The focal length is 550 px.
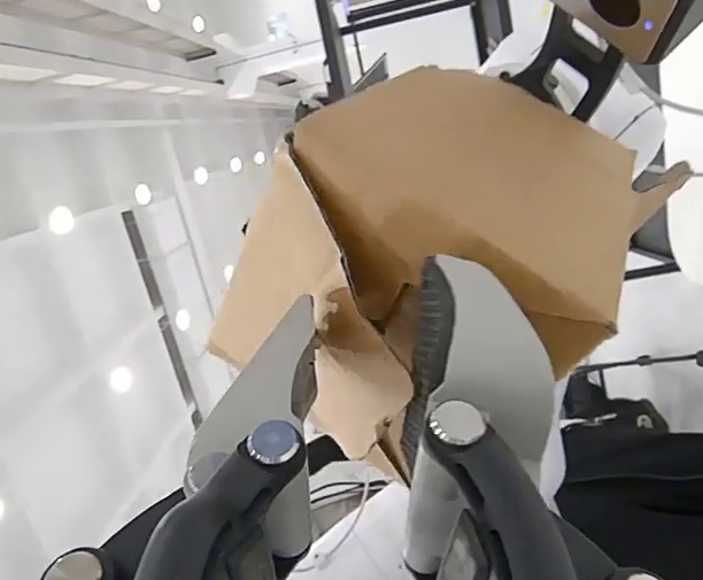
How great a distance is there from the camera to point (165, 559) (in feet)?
0.242

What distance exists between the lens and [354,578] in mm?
459

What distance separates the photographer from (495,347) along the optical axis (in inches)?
4.24

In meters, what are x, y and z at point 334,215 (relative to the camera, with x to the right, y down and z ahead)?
(-0.007, -0.021, 0.156)

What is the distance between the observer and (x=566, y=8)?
185mm

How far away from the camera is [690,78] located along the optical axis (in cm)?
48.5

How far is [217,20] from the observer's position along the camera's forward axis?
5820 millimetres

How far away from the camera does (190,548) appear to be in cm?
7.6

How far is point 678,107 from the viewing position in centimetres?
51.6

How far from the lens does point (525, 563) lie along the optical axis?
0.072 metres
